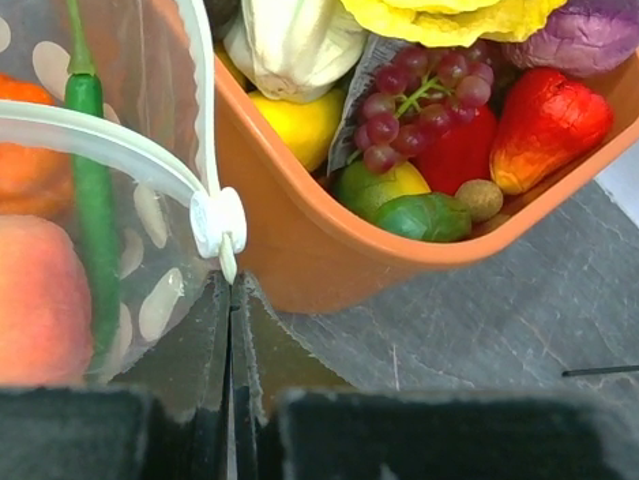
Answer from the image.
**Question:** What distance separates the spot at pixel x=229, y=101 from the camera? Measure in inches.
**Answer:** 9.8

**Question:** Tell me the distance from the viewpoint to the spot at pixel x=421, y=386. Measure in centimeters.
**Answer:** 42.7

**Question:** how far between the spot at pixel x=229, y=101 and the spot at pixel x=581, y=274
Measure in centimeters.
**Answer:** 39.2

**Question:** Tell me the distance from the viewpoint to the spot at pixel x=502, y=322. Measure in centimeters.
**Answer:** 47.8

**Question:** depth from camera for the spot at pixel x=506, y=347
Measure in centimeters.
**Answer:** 47.0

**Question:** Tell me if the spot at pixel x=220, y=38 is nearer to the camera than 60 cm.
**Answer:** Yes.

